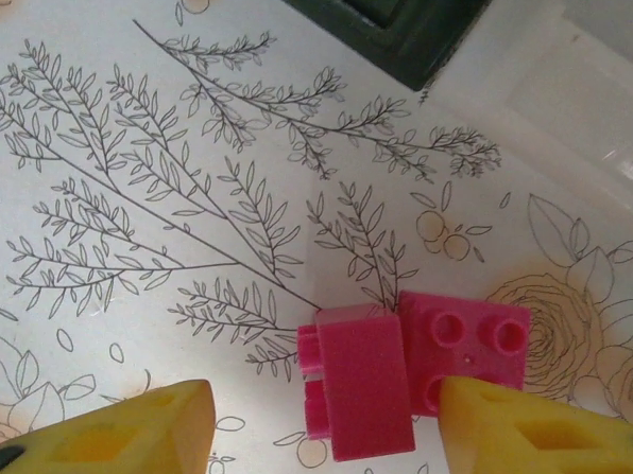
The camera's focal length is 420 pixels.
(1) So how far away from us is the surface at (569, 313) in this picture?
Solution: around 5 in
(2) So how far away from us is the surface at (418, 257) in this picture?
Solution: around 5 in
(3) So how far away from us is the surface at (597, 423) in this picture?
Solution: around 3 in
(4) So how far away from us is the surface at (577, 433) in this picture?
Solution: around 3 in
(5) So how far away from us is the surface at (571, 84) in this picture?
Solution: around 3 in
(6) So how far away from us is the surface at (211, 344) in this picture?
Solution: around 5 in
